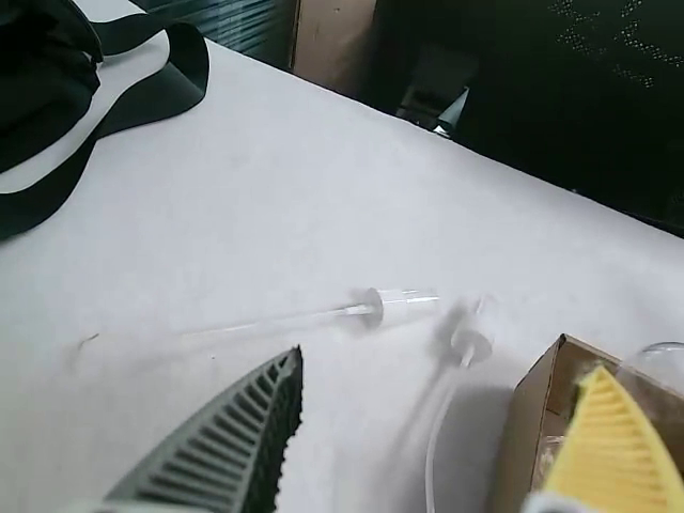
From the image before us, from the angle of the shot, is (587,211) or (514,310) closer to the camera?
(514,310)

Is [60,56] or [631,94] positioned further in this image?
[631,94]

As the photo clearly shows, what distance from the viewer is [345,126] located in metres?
0.42

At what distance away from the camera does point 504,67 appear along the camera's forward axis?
538 millimetres

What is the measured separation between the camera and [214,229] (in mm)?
304

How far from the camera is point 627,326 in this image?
1.061 feet

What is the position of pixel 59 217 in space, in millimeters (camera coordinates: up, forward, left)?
(23, 284, 167)

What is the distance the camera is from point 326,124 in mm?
416

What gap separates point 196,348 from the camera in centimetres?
24.5

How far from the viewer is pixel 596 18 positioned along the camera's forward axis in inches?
17.66

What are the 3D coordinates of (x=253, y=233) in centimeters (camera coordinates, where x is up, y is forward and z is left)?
(1.5, 30.9, 5.8)

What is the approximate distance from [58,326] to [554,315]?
11.35 inches

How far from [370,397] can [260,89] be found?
301 mm

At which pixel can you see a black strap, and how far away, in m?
[96,84], 0.343 m

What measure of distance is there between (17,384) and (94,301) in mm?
52

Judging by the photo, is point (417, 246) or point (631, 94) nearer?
point (417, 246)

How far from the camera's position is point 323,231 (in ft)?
1.06

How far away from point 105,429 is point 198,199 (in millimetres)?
157
